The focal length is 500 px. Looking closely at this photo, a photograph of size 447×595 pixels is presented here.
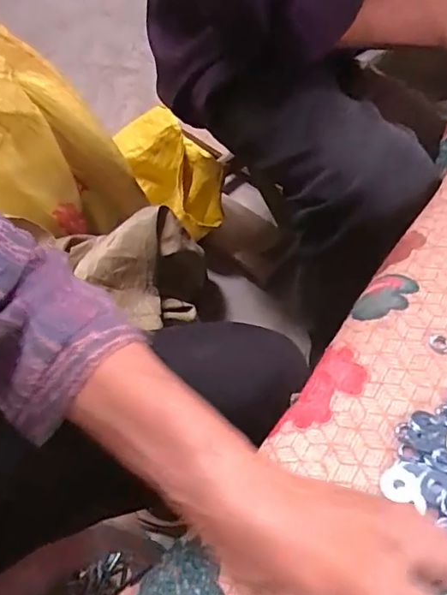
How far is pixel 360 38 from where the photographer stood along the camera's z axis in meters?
0.546

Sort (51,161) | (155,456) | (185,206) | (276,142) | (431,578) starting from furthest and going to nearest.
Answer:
(185,206) > (51,161) > (276,142) > (155,456) > (431,578)

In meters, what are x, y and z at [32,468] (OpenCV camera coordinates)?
(-0.163, 0.146, 0.419)

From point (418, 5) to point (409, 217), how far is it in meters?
0.249

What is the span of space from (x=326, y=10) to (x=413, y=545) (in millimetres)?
492

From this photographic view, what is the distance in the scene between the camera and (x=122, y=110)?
1391 millimetres

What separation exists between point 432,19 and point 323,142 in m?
0.192

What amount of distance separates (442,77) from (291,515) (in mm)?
685

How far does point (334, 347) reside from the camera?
0.374 metres

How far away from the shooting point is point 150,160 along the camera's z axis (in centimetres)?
98.7

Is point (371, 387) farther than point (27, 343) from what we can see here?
Yes

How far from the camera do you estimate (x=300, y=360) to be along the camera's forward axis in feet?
1.322

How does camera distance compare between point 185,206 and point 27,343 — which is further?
point 185,206

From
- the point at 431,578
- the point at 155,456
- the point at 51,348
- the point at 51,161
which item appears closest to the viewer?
the point at 431,578

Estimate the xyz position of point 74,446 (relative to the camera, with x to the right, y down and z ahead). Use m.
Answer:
(-0.132, 0.131, 0.433)

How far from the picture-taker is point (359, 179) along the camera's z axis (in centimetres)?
45.2

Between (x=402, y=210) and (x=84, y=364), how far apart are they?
1.050 feet

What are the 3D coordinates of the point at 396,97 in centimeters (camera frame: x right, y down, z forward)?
(22.8, -26.6, 66.6)

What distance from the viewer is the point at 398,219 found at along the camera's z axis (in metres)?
0.460

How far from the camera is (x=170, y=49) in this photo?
26.49 inches

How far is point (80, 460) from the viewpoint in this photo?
43.1 centimetres

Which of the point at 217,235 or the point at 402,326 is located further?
the point at 217,235

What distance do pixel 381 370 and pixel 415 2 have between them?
1.371 ft
